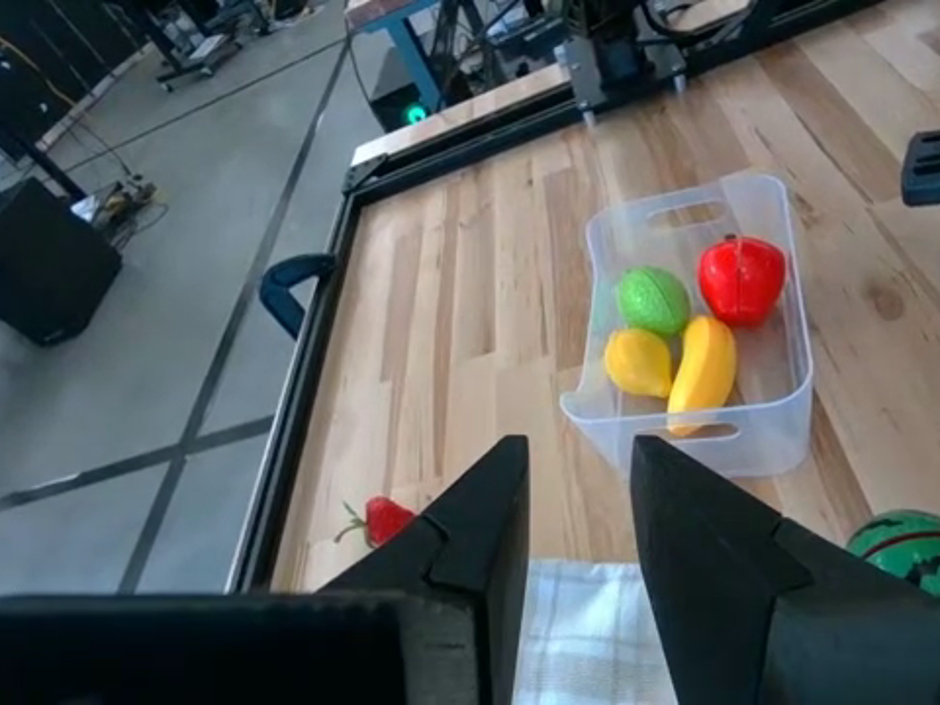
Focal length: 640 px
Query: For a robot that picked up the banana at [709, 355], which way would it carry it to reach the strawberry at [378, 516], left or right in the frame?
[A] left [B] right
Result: [A] left
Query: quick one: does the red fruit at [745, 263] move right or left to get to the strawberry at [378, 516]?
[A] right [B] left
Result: [B] left
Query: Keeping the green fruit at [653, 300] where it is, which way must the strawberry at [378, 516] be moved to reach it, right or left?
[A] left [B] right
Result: [B] right
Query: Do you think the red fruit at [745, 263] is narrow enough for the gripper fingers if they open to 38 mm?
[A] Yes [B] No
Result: [B] No
